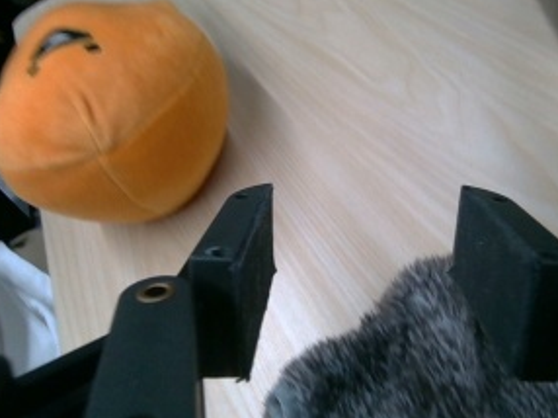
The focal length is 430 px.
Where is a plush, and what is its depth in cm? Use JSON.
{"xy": [104, 120], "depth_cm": 17.9}
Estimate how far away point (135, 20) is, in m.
0.208
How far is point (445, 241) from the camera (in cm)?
19.0
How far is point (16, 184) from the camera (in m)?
0.190
